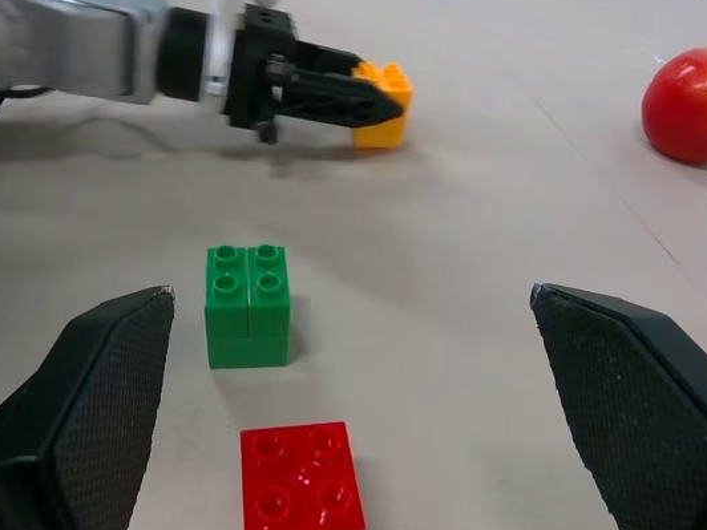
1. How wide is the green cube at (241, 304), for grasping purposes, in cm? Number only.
3.2
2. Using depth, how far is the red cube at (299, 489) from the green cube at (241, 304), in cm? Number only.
7.0
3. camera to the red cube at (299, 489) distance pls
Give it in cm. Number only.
15.4
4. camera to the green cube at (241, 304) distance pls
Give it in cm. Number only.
19.8
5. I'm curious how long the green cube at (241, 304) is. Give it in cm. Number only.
5.0
